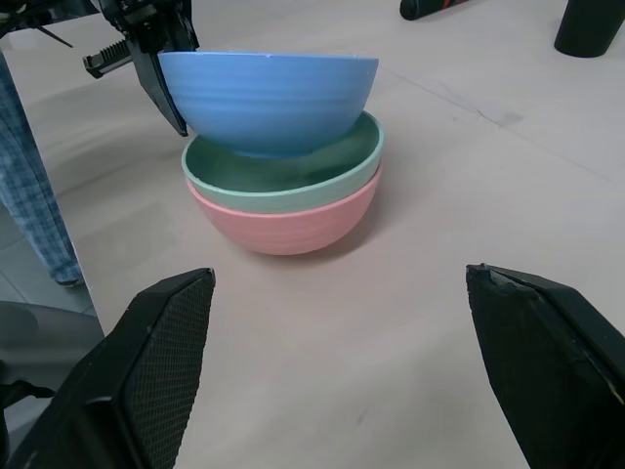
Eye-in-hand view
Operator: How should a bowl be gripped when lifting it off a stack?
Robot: Firmly by the rim, kept level
Operator: Which of these two is further from the camera: point (103,275), the pink bowl at (292,219)?
Robot: Point (103,275) is farther.
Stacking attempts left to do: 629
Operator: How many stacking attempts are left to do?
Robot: There are 629 stacking attempts left to do.
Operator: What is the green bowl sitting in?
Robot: The green bowl is sitting in the pink bowl.
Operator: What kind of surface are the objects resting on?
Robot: They are on a plain, pale tabletop with a few faint marks.
Operator: What's the camera's distance to point (525,296) (inches)?
Robot: That's 2.9 inches.
